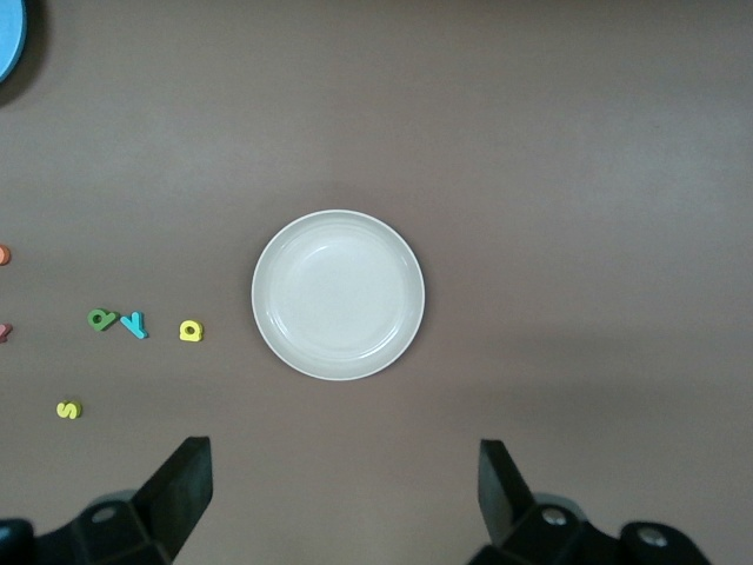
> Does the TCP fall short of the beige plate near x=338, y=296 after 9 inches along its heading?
yes
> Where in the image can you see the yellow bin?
I don't see any yellow bin in this image.
